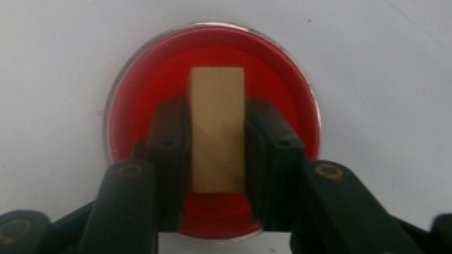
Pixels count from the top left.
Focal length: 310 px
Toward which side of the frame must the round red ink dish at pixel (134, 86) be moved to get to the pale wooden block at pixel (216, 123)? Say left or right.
right
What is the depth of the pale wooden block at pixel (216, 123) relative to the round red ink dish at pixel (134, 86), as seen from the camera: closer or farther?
closer
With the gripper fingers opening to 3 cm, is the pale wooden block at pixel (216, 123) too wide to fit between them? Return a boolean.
False
